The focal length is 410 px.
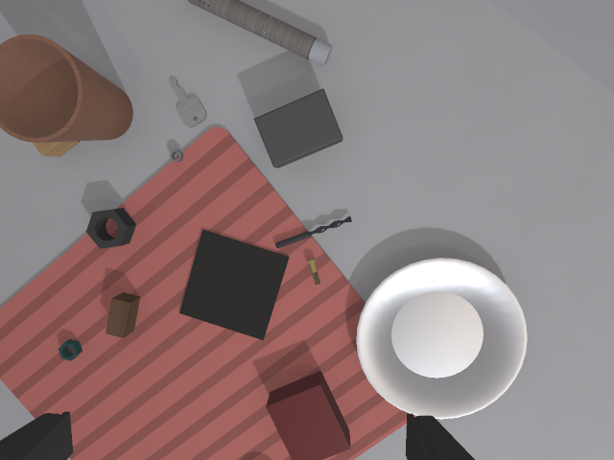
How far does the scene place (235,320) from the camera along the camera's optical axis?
0.368 m

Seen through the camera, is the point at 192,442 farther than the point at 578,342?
Yes

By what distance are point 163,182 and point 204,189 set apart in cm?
3.7

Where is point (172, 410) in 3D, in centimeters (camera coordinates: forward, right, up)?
(38.5, -12.7, -17.0)

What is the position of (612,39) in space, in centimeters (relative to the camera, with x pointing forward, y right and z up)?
(32.6, 24.3, 15.2)

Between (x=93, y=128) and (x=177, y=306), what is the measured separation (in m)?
0.165

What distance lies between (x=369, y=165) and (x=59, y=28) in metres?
0.291

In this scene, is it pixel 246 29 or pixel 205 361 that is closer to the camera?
pixel 246 29

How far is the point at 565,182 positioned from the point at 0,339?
20.75 inches

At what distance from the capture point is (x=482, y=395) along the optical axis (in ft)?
1.149

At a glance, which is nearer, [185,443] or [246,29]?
[246,29]

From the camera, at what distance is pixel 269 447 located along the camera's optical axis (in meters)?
0.383

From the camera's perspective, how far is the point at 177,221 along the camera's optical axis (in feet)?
1.190

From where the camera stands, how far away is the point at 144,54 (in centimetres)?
35.0

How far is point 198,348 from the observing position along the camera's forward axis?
37.6cm

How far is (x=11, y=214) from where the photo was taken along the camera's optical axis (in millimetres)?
374

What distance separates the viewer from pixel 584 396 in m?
0.362
